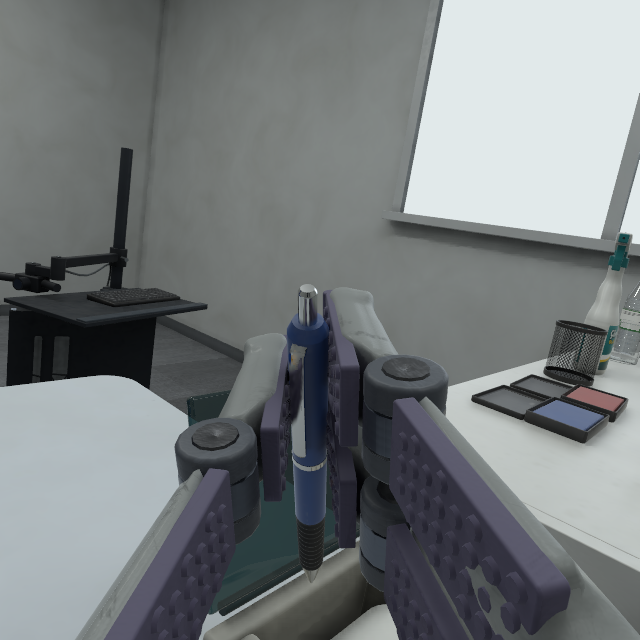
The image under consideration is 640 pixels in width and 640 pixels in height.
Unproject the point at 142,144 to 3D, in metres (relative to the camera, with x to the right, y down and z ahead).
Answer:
(-1.397, -1.381, 3.951)

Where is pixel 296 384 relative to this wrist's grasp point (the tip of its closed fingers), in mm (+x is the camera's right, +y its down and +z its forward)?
(-3, -3, -11)

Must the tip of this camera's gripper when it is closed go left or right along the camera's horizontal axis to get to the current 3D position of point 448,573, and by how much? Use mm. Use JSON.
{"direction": "right", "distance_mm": 19}

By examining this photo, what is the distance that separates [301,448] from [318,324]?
0.04 metres

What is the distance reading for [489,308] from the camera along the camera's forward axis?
7.224 feet

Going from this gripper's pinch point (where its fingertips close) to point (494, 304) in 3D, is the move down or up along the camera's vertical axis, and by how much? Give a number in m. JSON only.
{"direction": "up", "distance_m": 0.086}

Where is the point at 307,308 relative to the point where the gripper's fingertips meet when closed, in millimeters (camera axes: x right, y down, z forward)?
(0, -21, -19)

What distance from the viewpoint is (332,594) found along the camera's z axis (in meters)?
0.26

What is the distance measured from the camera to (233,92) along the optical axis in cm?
330.5

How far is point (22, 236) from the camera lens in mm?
3494

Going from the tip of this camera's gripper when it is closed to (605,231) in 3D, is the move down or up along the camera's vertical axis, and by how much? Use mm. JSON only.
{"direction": "up", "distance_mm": 345}

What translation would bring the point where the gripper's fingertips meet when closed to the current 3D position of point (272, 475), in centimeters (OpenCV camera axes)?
(-0.7, 1.3, -2.8)

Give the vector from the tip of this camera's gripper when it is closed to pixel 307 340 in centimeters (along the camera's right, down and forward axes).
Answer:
(0.0, -1.4, -1.7)

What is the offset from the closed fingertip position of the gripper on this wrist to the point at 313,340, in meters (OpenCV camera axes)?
(0.001, -0.014, -0.016)

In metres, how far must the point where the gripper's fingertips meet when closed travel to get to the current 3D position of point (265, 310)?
3.07

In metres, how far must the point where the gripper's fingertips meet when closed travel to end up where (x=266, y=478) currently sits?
0.03

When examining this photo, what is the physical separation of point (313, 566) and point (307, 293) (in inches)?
4.71

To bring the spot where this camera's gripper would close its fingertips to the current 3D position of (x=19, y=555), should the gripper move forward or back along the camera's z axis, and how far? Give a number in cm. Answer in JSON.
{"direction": "forward", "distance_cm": 21.2}

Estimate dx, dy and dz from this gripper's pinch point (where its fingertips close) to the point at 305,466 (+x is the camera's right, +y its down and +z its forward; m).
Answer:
(-0.001, 0.023, 0.012)
